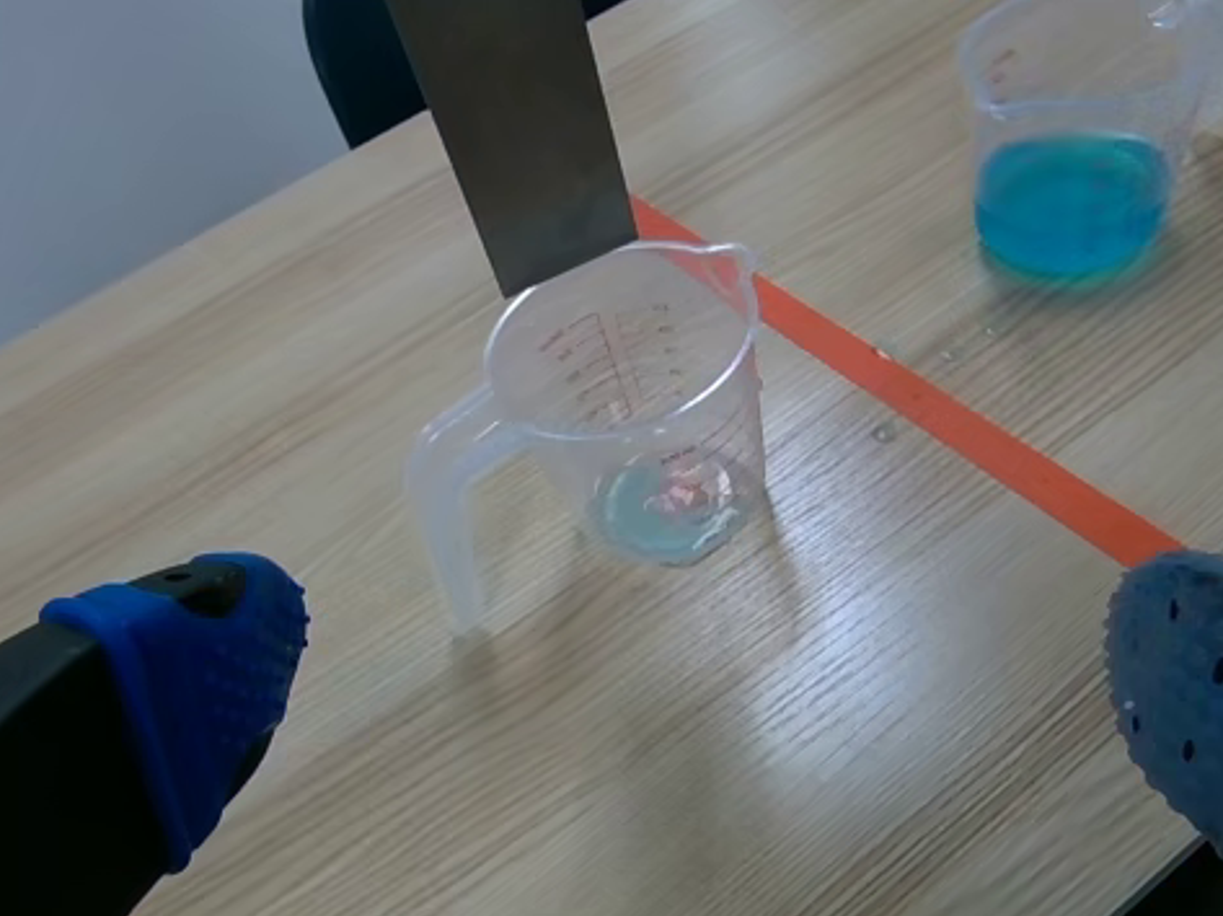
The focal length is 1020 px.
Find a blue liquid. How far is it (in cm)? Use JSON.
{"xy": [1069, 205], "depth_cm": 40.3}
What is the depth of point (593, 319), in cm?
37.8
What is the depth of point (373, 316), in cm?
53.4
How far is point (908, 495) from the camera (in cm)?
37.9
